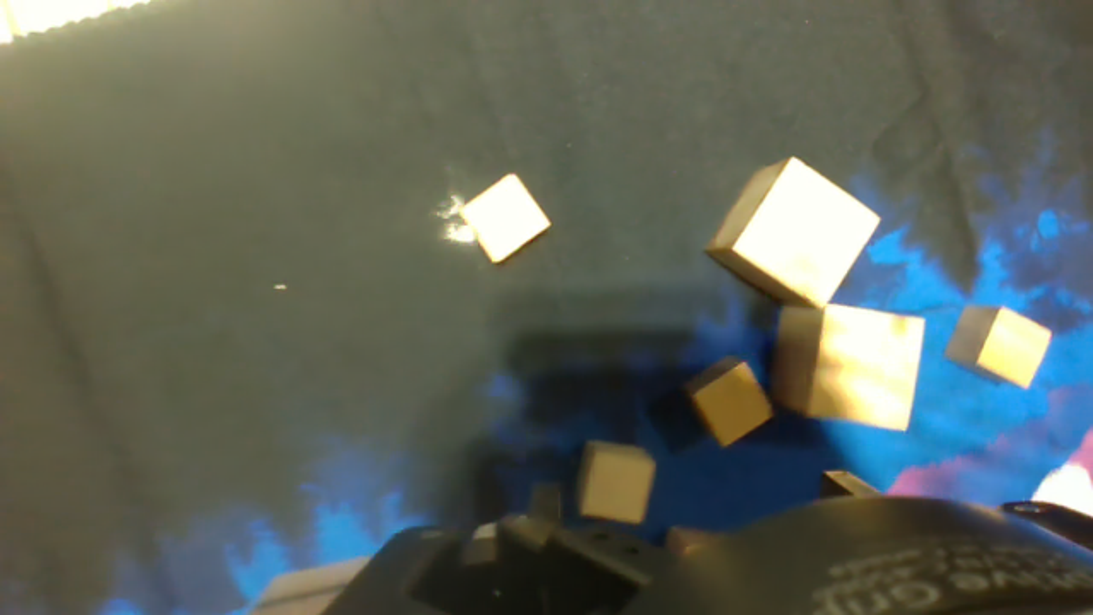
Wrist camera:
gripper aperture needed for the small block near <502, 214>? [meters] Roughly is fine. Reply in plain English.
Answer:
Around 0.03 metres across.
How far into the scene is the small block near <502, 214>, counting from the camera? [meters] Roughly is fine. Reply in plain English.
Answer:
Approximately 0.35 metres.
distance camera the cube near <999, 342>
[meters] Roughly is fine. Reply in plain English.
Answer:
Somewhere near 0.38 metres.
